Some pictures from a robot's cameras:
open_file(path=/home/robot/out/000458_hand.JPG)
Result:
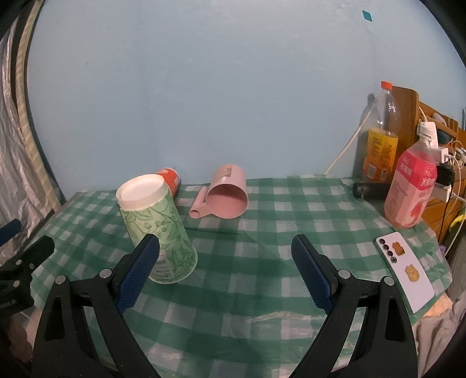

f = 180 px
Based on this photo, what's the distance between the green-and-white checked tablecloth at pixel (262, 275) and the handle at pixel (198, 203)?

approximately 186 mm

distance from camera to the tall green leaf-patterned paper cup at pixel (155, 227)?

approximately 177 mm

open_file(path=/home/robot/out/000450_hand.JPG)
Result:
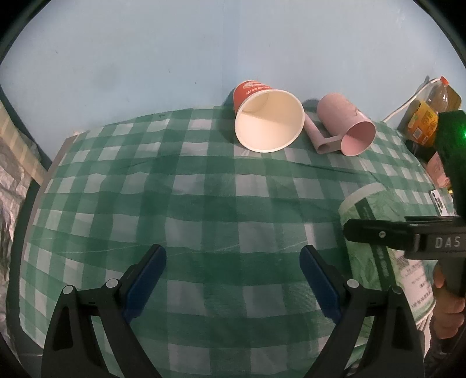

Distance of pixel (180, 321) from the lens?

approximately 120 mm

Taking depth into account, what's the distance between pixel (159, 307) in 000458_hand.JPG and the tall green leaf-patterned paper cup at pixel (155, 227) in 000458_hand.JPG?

approximately 111 mm

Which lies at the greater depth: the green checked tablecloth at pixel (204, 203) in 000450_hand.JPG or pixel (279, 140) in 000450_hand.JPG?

pixel (279, 140) in 000450_hand.JPG

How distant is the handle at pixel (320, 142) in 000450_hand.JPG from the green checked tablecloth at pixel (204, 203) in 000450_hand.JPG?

approximately 182 mm

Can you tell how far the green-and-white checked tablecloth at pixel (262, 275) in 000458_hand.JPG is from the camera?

approximately 216 mm

